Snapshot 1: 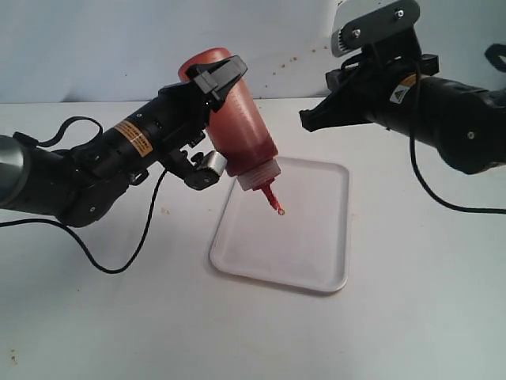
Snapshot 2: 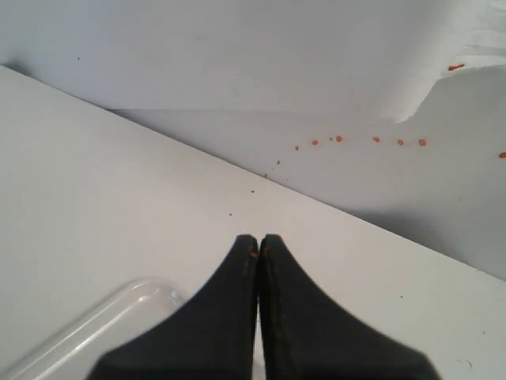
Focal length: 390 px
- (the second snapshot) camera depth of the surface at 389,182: 445 mm.
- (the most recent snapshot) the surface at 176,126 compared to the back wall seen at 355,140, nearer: The back wall seen at 355,140.
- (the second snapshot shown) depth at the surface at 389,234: 472 mm.
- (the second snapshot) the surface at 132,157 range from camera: 497 mm.
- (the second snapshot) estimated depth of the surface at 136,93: 531 mm.
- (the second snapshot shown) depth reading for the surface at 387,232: 475 mm.
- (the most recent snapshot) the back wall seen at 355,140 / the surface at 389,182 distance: 64 mm.
